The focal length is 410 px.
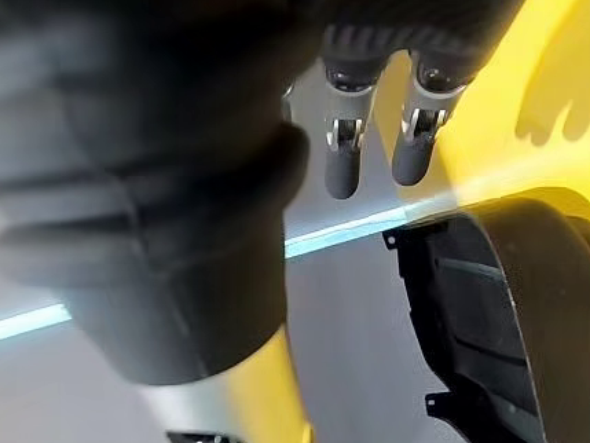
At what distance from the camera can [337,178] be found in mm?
208

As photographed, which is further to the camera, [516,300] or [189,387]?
[516,300]

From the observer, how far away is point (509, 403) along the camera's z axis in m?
0.294

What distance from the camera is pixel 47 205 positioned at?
56 millimetres

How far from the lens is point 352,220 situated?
80.4 centimetres

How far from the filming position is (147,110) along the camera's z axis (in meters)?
0.050

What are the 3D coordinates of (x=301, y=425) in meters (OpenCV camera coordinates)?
(0.002, 0.048, 0.095)

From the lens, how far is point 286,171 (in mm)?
66

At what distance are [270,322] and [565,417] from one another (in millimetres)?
195

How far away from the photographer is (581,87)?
0.750ft

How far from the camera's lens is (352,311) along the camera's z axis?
0.761 metres

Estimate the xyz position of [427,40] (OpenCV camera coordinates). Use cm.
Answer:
(2.7, -3.7, 8.9)

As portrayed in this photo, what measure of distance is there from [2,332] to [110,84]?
3.053ft

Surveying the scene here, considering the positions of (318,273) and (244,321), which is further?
(318,273)

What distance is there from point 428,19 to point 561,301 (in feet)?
0.602

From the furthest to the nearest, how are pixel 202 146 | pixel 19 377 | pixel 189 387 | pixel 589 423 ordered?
1. pixel 19 377
2. pixel 589 423
3. pixel 189 387
4. pixel 202 146

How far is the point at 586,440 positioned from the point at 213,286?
0.225m

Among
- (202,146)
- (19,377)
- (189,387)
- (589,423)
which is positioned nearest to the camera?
(202,146)

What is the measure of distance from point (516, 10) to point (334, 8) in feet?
0.137

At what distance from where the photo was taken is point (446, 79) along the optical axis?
13.8 centimetres

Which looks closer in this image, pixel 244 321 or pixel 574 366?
pixel 244 321

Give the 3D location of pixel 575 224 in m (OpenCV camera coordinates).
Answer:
(0.173, 0.002, 0.250)

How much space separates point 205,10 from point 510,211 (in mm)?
244
